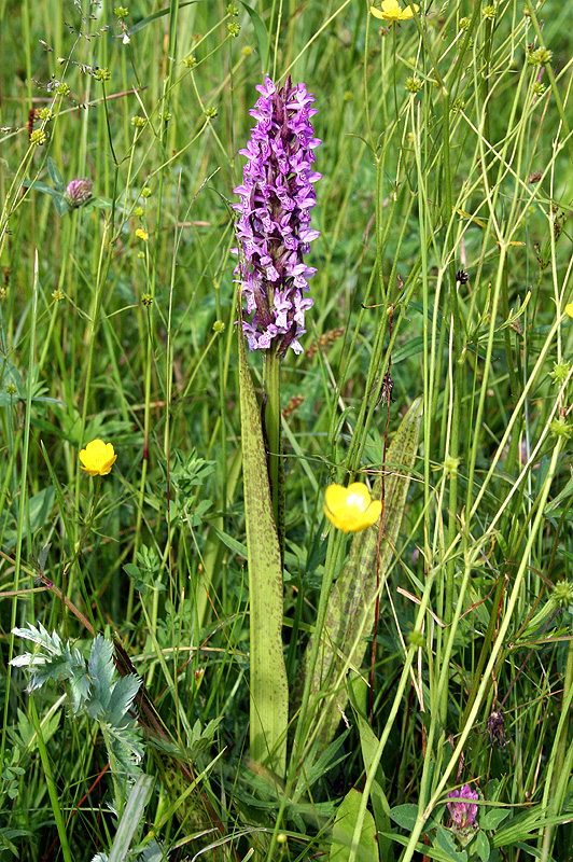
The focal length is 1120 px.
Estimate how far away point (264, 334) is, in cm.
47.2
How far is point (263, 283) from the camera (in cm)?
47.1
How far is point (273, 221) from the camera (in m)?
0.456
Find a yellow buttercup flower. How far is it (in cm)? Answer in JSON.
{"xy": [351, 506], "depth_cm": 40.5}
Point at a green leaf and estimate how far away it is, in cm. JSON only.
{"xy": [263, 586], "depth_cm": 45.7}
